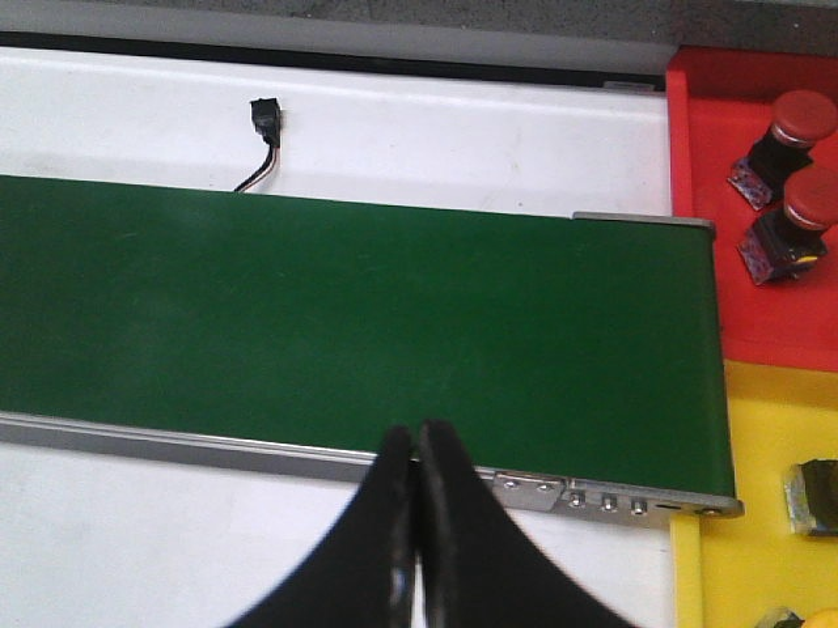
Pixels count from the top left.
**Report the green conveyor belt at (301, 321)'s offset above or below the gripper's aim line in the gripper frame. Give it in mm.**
63 down

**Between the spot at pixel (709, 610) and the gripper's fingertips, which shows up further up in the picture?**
The gripper's fingertips.

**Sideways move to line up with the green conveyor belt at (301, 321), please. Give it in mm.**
66 left

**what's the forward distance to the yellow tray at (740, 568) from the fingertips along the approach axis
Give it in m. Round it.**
0.17

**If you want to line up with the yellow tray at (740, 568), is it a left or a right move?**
right

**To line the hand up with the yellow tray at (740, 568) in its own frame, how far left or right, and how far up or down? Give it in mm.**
166 right, 180 down

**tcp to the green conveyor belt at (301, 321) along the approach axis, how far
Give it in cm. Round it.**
23

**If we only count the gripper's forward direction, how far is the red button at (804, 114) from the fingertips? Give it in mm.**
303

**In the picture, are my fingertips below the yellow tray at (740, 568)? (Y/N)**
N.

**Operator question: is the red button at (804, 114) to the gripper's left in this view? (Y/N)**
N.

